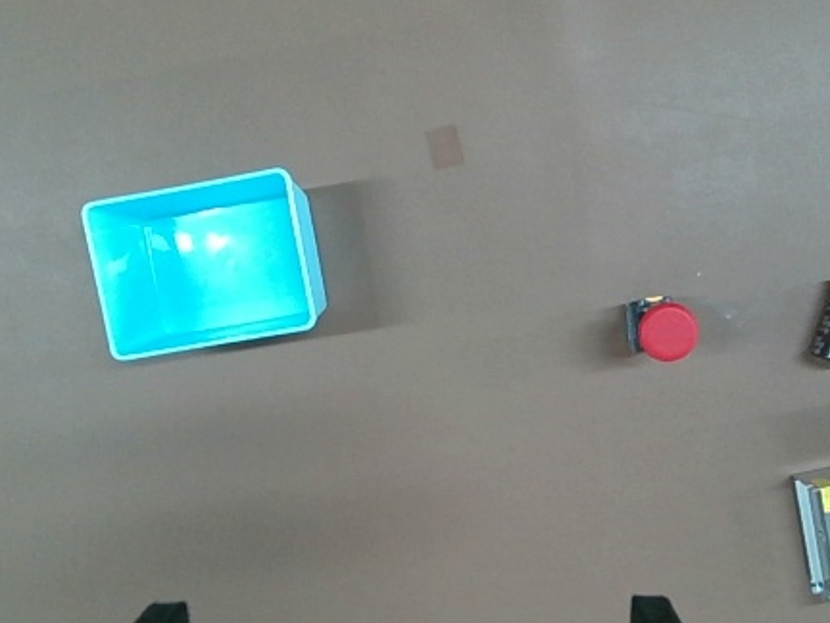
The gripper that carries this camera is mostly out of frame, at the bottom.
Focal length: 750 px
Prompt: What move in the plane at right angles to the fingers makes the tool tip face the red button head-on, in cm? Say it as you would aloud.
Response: Right fourteen centimetres; up four centimetres.

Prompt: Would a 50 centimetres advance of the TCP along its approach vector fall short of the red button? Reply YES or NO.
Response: NO.

